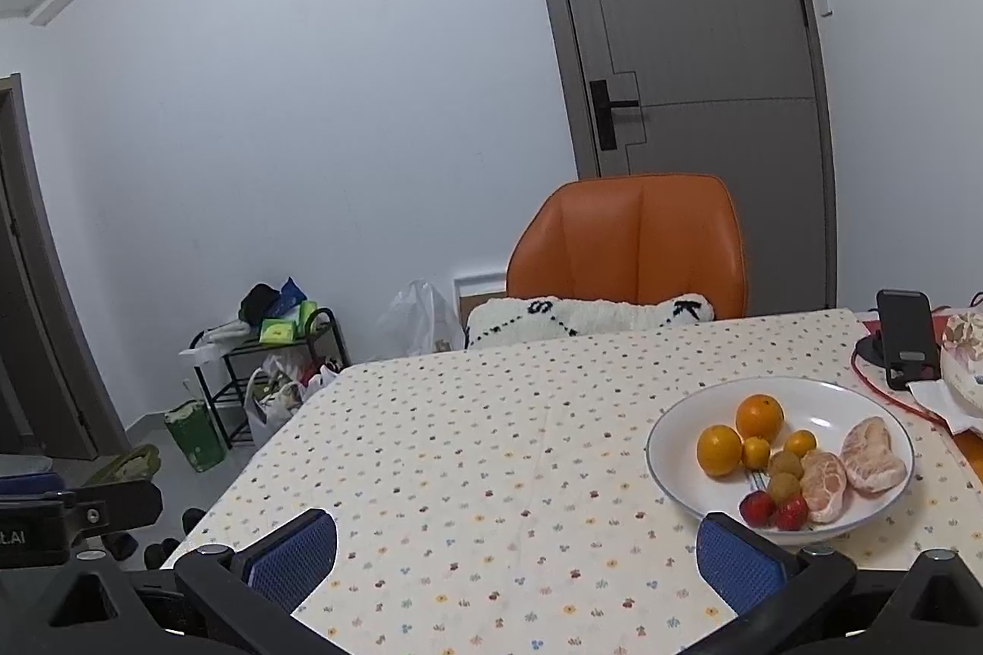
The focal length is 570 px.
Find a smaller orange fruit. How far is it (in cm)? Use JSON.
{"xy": [755, 455], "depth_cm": 39.8}
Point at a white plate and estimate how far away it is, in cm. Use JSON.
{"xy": [826, 408], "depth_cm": 42.3}
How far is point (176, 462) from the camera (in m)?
2.192
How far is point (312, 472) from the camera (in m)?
0.541
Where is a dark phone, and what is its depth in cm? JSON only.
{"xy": [906, 319], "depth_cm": 48.3}
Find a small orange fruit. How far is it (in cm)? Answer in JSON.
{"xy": [717, 449], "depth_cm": 39.8}
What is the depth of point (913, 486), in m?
0.344
